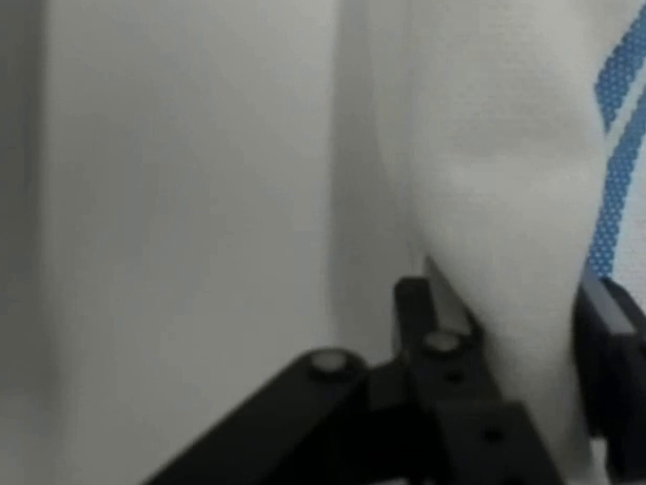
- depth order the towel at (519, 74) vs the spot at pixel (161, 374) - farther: the spot at pixel (161, 374)
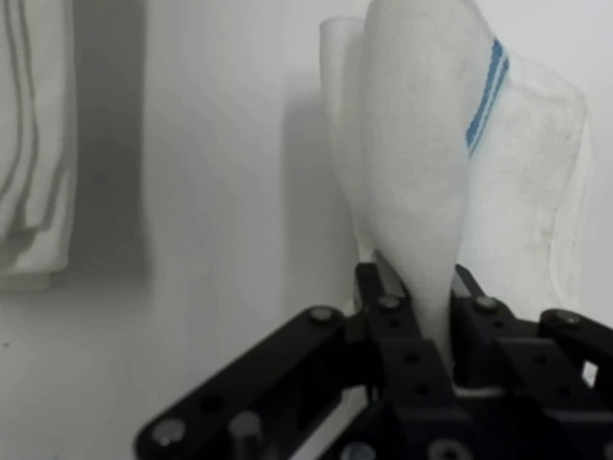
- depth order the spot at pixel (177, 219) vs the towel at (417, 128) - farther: the spot at pixel (177, 219)
